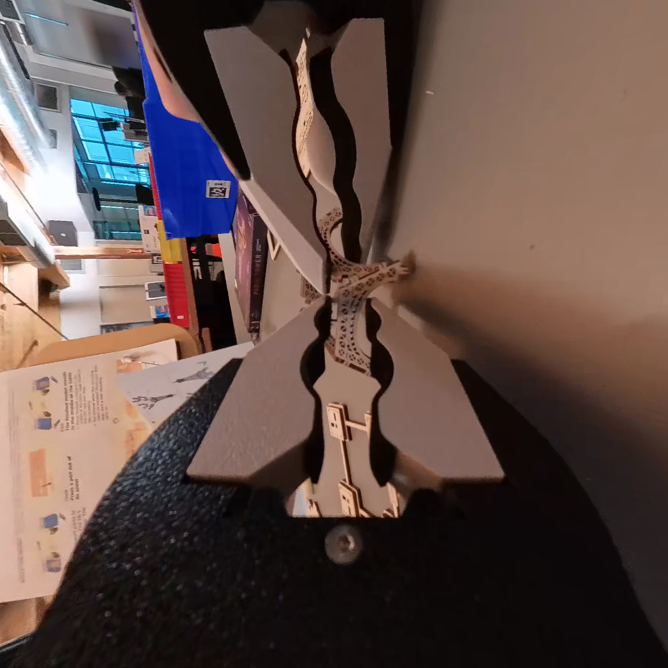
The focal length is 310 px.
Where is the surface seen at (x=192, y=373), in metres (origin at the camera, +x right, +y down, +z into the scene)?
(-0.161, 0.045, 0.358)

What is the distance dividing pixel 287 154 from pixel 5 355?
667.1cm

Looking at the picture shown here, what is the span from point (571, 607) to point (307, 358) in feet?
0.250

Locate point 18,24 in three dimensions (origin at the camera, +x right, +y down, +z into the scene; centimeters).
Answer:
(-469.5, -462.1, 476.0)

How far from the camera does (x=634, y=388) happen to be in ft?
0.237

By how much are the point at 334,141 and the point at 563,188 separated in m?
0.094

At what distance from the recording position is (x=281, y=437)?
0.073 metres

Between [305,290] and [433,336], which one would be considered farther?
[305,290]

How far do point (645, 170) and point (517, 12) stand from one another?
6.2 cm

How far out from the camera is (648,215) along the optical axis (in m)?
0.067

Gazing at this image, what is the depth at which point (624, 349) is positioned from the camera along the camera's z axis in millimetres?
73

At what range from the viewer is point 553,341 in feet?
0.290

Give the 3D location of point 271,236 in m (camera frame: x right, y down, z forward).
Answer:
(-0.066, -0.104, 0.329)

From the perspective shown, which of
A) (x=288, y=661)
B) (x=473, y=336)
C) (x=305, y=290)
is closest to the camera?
(x=288, y=661)

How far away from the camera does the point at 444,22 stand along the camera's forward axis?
0.357 ft

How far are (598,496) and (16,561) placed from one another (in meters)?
0.628

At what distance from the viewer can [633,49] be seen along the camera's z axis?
6.6 cm

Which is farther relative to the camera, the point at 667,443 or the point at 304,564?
the point at 667,443

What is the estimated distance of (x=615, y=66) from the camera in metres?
0.069

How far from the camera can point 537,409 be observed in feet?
0.312

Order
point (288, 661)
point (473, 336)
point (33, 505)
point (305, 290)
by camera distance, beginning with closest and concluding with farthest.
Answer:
1. point (288, 661)
2. point (473, 336)
3. point (305, 290)
4. point (33, 505)

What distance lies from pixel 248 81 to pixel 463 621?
0.472 feet

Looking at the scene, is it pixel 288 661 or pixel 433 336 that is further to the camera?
pixel 433 336
